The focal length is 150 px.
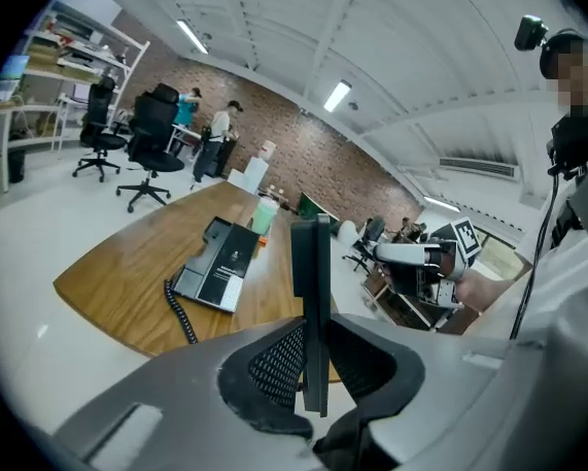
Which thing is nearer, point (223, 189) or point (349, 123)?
point (223, 189)

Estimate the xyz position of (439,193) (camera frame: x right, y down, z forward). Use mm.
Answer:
(3643, -1058, 2863)

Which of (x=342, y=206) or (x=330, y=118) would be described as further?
(x=342, y=206)

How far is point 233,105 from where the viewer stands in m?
1.967

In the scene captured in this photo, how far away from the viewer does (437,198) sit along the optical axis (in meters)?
3.019

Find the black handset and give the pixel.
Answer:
[311,296]

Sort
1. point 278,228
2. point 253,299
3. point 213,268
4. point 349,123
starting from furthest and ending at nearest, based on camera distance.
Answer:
point 349,123, point 278,228, point 253,299, point 213,268

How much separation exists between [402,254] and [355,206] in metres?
4.103

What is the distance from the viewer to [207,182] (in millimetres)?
2752

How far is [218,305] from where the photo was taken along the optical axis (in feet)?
0.786

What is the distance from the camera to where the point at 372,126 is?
2.665m

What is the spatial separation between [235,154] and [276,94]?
1661 millimetres

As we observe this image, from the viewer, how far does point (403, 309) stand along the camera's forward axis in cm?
157.6

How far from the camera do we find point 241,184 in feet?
10.158

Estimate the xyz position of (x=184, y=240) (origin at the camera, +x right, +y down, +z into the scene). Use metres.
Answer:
(-0.271, 0.014, 0.349)

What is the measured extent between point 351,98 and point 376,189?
7.743 ft

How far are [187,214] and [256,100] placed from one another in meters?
3.787

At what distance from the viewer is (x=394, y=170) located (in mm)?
3443
